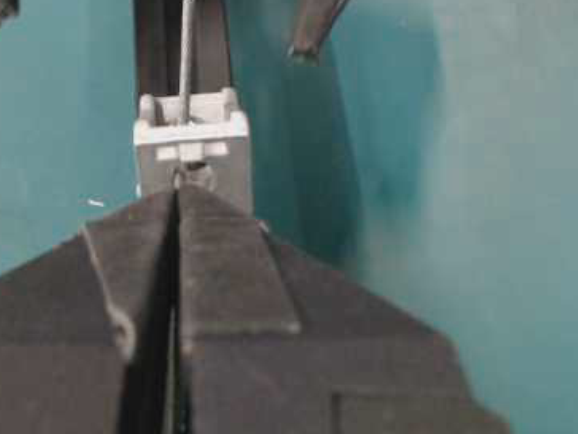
Operator: Looking at this photo, what's the depth of the spot at pixel <73, 205> (cm)?
Robot: 23.5 cm
Operator: I want to know how far the spot at pixel <313, 339> is from the camera. Report lengths in cm.
Robot: 8.5 cm
Operator: What's the distance to the spot at pixel <237, 7> from the camera position (cm)?
Robot: 26.7 cm
Operator: What's the camera depth reading for the spot at pixel <51, 210> (cm)?
Robot: 23.4 cm
Operator: What's the distance to the spot at pixel <556, 217> from the camera position (cm)?
Robot: 23.8 cm
Operator: Estimate depth: the spot at pixel <535, 293>. Report lengths in cm.
Robot: 22.8 cm
Operator: Q: distance between the spot at pixel <313, 339> and the spot at pixel <51, 210> (cm)?
Robot: 16.0 cm
